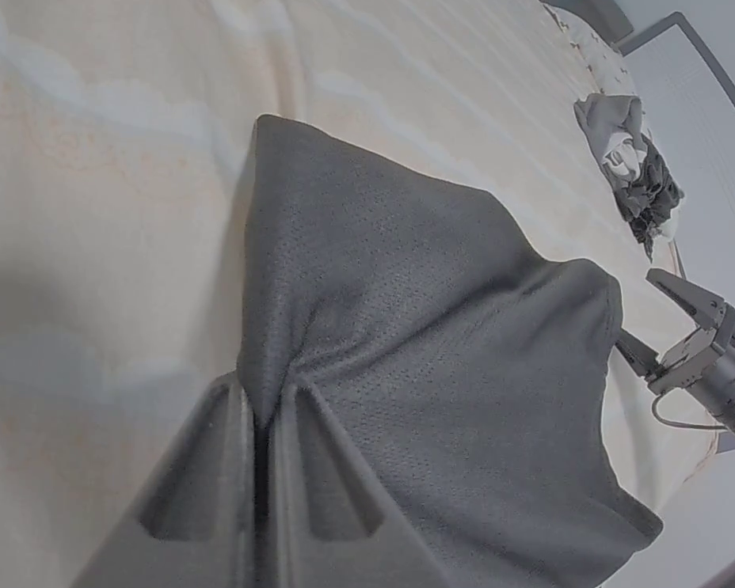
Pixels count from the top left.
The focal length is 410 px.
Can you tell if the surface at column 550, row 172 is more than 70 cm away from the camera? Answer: Nope
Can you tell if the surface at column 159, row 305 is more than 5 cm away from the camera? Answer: Yep
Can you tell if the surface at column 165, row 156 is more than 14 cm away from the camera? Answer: Nope
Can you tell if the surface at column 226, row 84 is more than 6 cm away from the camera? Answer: Yep
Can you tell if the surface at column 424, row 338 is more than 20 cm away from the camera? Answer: Nope
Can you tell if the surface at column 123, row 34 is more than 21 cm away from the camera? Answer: Nope
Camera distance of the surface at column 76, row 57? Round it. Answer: ~8 cm
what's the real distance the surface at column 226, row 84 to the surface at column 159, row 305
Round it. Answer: ~8 cm
